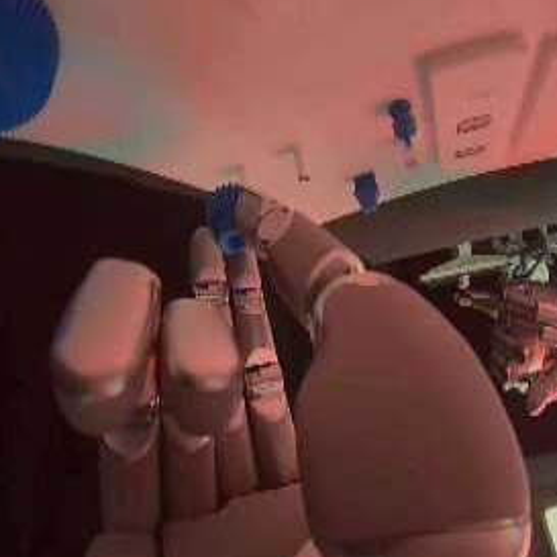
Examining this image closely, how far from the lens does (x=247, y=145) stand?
165mm

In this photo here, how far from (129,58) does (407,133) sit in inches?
5.46

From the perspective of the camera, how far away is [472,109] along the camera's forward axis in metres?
0.127

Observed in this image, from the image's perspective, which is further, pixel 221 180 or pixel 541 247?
pixel 541 247

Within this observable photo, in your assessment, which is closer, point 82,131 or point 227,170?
point 82,131

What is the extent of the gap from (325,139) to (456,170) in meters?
0.126

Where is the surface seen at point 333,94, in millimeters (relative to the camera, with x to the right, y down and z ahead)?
(27, -77, 132)

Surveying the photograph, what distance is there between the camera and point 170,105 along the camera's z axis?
12.0 cm

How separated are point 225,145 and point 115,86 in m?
0.073

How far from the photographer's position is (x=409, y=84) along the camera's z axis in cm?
12.4

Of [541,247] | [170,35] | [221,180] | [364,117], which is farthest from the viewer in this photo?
[541,247]

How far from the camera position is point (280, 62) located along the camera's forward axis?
10.9cm

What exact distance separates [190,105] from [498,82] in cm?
15.7

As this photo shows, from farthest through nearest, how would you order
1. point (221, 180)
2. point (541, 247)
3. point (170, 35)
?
1. point (541, 247)
2. point (221, 180)
3. point (170, 35)

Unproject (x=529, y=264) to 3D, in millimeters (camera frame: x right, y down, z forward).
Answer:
(1278, -106, 1056)

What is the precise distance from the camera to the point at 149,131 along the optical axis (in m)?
0.132

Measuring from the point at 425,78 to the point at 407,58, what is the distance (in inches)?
0.70

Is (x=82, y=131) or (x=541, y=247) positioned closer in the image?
(x=82, y=131)

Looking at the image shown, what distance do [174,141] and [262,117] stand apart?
0.050 metres

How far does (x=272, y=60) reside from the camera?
108mm

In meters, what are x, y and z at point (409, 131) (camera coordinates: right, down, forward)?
(0.072, -0.069, 0.139)

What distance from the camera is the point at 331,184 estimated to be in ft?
0.772

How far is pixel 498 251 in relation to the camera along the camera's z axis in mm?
1339
